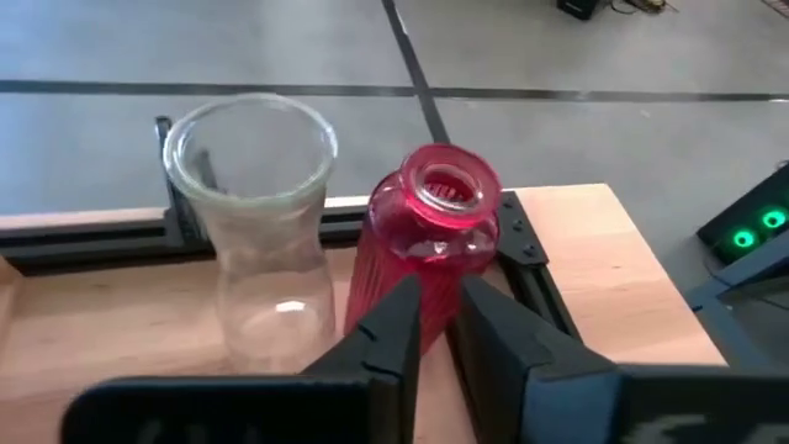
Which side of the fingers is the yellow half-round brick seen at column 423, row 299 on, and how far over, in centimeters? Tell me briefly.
There isn't a yellow half-round brick in this view.
